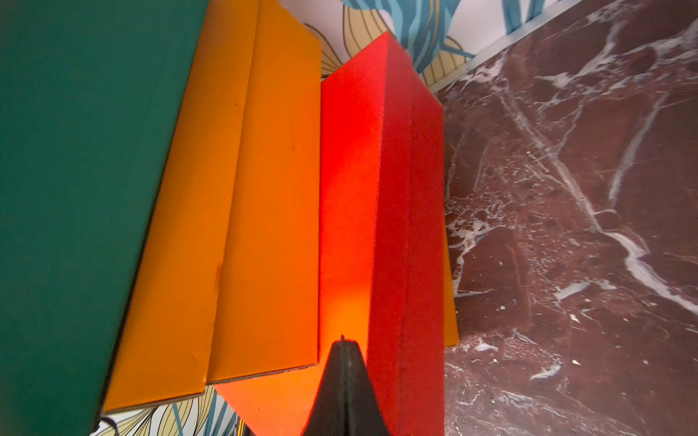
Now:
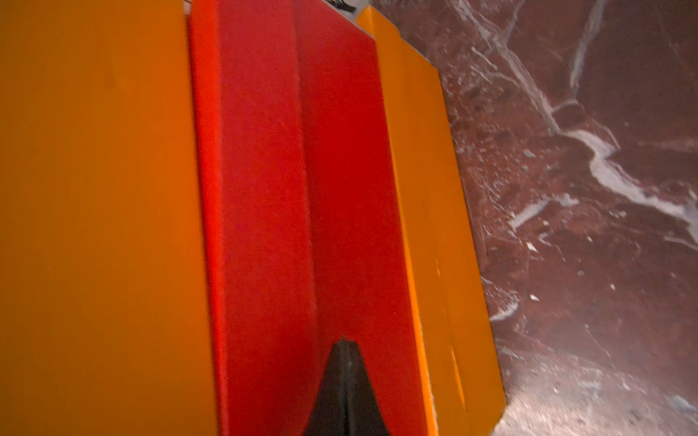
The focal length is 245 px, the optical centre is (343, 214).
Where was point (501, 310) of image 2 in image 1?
[544, 369]
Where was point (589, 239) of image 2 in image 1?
[625, 319]
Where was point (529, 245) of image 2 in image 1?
[572, 316]
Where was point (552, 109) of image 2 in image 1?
[594, 212]
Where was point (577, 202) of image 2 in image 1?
[615, 288]
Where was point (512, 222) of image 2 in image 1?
[557, 295]
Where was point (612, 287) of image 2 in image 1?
[645, 362]
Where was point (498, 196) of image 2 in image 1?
[545, 271]
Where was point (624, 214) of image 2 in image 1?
[654, 304]
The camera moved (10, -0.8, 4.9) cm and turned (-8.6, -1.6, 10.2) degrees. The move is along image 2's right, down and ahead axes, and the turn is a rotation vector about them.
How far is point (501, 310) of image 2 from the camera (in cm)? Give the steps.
Same point in image 1: (544, 369)
Lens distortion: small, but non-square pixels can throw off triangulation
Depth ≈ 22.9 cm
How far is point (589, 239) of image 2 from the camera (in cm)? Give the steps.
Same point in image 1: (625, 319)
Lens distortion: small
Without the rotation = (625, 319) rotated by (8.6, 1.6, -10.2) degrees = (642, 230)
Parallax in x = 642 − 589 = 53 px
Pixels from centre = 642 − 343 = 299 px
Depth = (focal length × move right − pixels from centre × move ahead) / parallax = (245 × 10 − 299 × 4.9) / 53 = (2450 − 1465.1) / 53 = 984.9 / 53 = 18.6 cm
